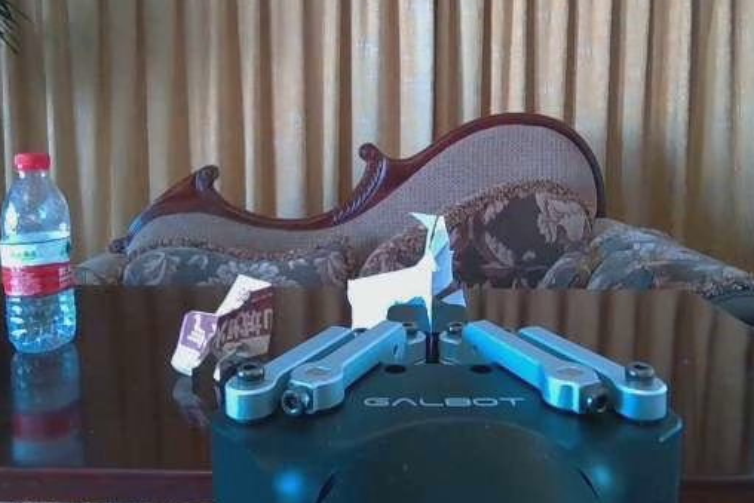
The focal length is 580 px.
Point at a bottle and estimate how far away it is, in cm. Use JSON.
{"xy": [34, 214], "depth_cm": 58.6}
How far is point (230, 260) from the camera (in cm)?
179.0
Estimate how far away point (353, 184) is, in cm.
253.4
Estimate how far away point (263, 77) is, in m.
2.513
